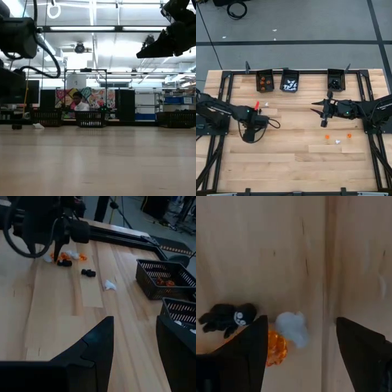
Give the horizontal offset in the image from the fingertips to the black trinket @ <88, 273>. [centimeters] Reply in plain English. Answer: The lateral move that lines the hand up with the black trinket @ <88, 273> is 7.9 cm to the left.
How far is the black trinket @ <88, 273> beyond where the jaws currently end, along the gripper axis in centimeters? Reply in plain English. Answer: Projected onto the approach axis, the distance from the fingertips to the black trinket @ <88, 273> comes to 32.7 cm.
